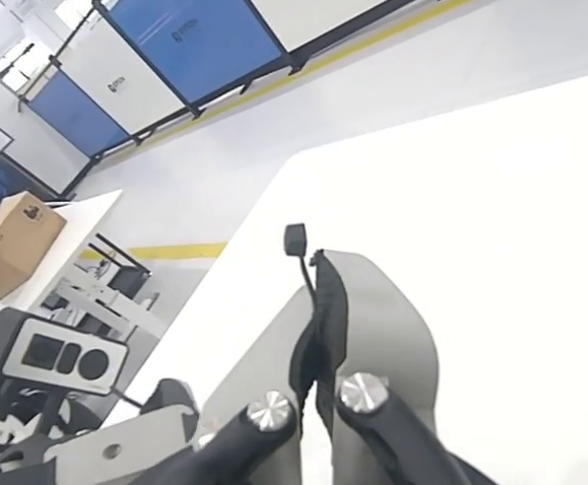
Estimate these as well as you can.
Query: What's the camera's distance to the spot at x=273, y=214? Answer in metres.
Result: Looks like 0.635 metres.
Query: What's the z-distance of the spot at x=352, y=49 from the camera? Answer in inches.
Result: Looks like 109.9 inches.
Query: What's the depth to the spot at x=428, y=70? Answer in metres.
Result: Depth: 2.083 metres.
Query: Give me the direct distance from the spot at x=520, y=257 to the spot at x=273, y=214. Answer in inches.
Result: approx 14.6 inches
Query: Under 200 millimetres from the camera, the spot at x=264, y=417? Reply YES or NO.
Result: YES
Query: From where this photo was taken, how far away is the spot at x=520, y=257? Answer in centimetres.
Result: About 32.4 centimetres.
